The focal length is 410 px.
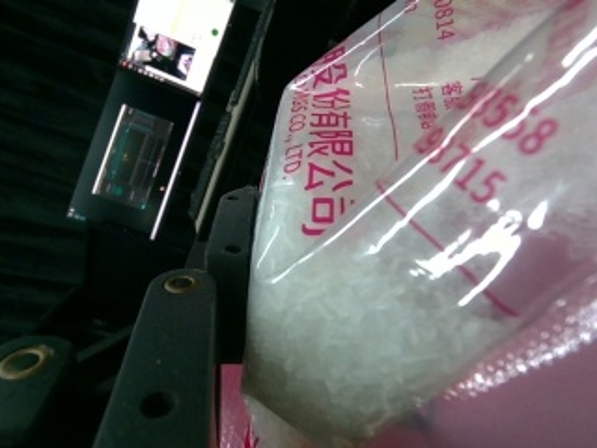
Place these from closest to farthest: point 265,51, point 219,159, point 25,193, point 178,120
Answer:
point 265,51 < point 219,159 < point 178,120 < point 25,193

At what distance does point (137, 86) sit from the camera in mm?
1357

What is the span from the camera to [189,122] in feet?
4.613

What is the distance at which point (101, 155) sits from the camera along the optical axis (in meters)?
1.381

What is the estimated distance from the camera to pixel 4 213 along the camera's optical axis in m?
1.599

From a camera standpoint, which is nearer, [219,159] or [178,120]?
[219,159]

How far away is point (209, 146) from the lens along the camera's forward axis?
4.710 ft

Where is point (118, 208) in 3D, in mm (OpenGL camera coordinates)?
(-649, 57, -1417)

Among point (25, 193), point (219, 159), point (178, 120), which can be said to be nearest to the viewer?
point (219, 159)

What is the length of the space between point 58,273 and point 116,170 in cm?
60.9

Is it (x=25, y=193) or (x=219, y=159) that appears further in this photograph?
(x=25, y=193)

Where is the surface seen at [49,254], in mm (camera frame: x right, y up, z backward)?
(-1054, -130, -1643)

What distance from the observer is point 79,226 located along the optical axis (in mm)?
1654

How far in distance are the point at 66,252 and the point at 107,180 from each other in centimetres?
48.5

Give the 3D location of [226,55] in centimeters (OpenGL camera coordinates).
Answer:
(-25.0, 58.6, -138.3)

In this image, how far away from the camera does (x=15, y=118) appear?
155.4 cm

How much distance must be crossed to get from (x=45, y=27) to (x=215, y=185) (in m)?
1.051

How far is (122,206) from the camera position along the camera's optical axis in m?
1.418

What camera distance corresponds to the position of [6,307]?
5.400 ft

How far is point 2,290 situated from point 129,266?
609 mm

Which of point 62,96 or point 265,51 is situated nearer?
point 265,51

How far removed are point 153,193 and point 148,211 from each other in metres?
0.071

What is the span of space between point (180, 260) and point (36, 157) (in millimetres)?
740
